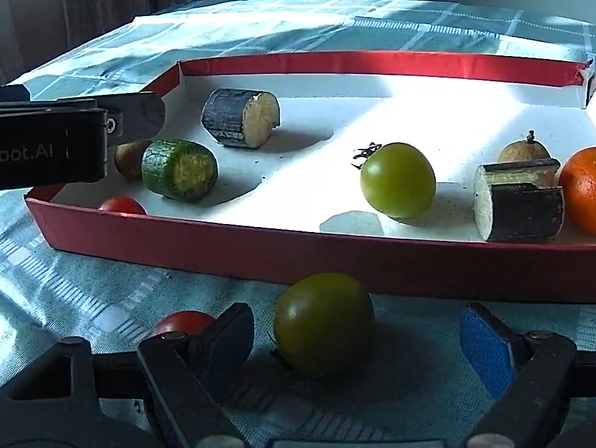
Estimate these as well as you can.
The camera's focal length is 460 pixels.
Q1. What gripper opening do I need for the green tomato at (x=325, y=314)? Report lengths in centimeters. Roughly is fine.
A1. 3 centimeters.

Q2. Please compute the straight-line distance between the red cherry tomato at (x=120, y=209) and the green tomato at (x=325, y=314). Report lengths in centimeters. Roughly is fine.
A2. 12 centimeters.

Q3. Which is closer to where the photo was taken from, the dark cucumber chunk at (x=178, y=170) or the green tomato at (x=325, y=314)?
A3. The green tomato.

Q4. Camera distance of the red cherry tomato at (x=120, y=209)? Report lengths in centimeters. Roughly is fine.
A4. 19 centimeters.

